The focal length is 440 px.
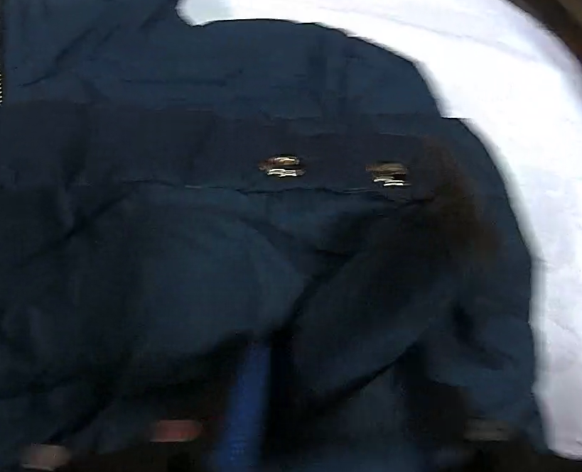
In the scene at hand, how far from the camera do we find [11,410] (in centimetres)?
11.9

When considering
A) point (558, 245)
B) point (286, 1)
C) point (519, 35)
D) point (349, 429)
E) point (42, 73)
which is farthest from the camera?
point (519, 35)

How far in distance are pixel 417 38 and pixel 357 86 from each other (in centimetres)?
16.7

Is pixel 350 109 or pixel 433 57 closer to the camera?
pixel 350 109

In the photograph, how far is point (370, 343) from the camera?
0.127 meters

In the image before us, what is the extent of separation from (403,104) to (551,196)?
147mm

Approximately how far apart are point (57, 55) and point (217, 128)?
0.358 feet

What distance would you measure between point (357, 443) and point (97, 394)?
0.291 ft

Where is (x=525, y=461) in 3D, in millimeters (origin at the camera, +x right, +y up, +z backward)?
(39, -39, -59)

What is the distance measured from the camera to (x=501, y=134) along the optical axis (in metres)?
0.293

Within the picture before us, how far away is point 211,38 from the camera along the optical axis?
21.7cm

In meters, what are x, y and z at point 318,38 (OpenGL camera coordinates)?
(0.014, 0.112, -0.229)

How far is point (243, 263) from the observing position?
0.455ft

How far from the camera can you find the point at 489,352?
149 mm

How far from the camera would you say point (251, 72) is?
212 mm

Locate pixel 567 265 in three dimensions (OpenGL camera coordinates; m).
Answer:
(0.179, -0.020, -0.243)

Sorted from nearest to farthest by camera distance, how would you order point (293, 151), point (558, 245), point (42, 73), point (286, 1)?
point (293, 151), point (42, 73), point (558, 245), point (286, 1)

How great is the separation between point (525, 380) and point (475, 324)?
33 millimetres

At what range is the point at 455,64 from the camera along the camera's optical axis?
0.329 metres

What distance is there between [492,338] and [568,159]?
0.788ft

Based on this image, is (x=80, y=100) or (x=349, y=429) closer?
(x=349, y=429)

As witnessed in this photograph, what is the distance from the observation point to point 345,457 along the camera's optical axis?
5.11 inches

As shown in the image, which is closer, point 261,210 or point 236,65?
point 261,210
